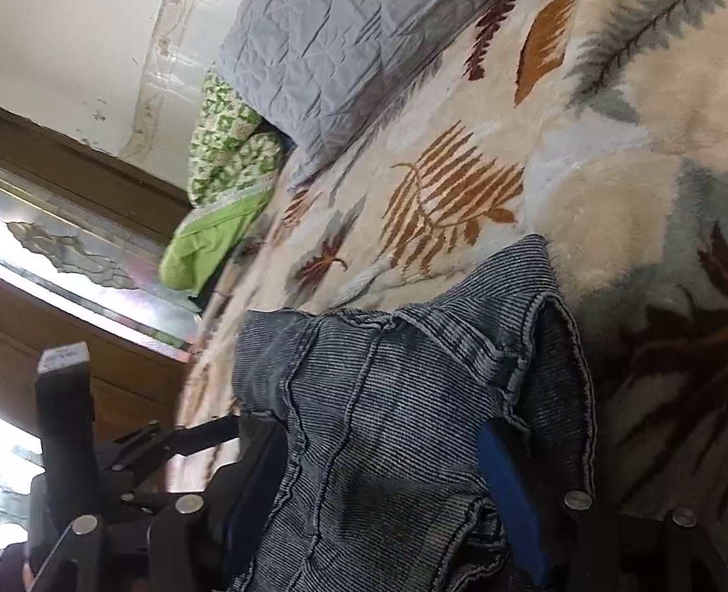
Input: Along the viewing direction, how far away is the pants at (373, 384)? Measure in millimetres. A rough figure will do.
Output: around 139 mm
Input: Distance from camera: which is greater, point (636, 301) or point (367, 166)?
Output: point (367, 166)
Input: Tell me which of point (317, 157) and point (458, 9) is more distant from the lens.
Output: point (317, 157)
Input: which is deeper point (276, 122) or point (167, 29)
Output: point (167, 29)
